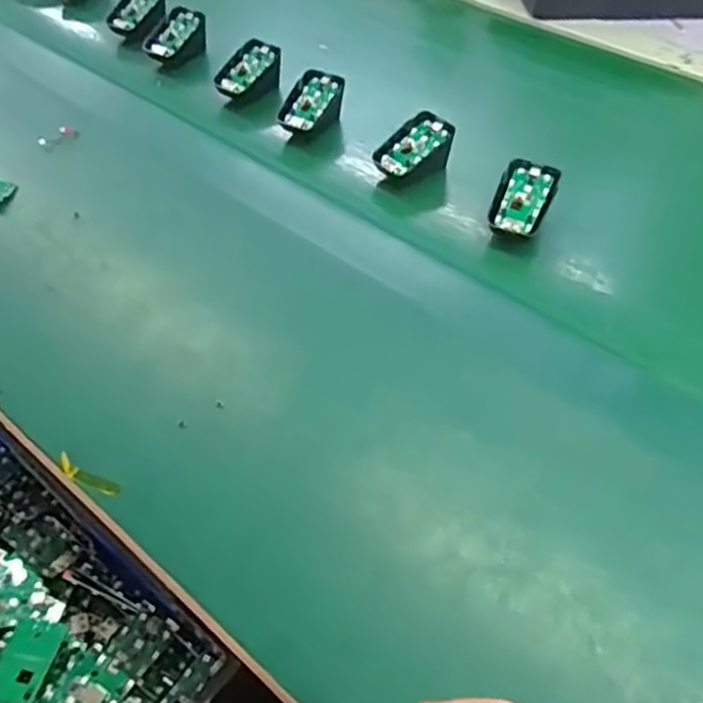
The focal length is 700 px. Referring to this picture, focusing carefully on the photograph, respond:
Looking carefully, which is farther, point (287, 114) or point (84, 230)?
point (287, 114)

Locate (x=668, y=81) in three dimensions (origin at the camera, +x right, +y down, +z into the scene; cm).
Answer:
(37.4, -31.8, 82.3)

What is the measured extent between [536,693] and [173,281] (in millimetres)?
364

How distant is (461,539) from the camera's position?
39.7cm

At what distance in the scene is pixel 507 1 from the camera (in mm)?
859

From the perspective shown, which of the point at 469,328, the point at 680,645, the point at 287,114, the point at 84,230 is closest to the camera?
the point at 680,645

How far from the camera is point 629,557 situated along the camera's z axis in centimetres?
38.3

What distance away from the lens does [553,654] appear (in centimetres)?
35.8

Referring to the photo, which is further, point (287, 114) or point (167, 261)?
point (287, 114)

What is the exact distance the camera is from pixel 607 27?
798 millimetres

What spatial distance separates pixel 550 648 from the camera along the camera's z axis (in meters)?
0.360

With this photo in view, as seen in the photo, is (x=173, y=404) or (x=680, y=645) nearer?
(x=680, y=645)

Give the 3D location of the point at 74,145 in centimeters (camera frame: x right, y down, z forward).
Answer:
(-26.0, -19.2, 65.2)

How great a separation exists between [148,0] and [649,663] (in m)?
0.800

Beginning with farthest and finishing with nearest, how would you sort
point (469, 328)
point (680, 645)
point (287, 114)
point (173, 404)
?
1. point (287, 114)
2. point (469, 328)
3. point (173, 404)
4. point (680, 645)

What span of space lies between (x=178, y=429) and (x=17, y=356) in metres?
0.134

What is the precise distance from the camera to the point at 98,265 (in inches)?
21.22

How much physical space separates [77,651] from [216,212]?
342mm

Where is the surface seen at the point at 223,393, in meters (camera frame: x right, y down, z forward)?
(-0.085, 0.027, 0.459)

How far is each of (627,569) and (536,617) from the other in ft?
0.189

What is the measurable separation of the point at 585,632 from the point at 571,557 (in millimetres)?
40

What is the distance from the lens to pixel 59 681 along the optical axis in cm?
44.7

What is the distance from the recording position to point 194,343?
48.7 cm
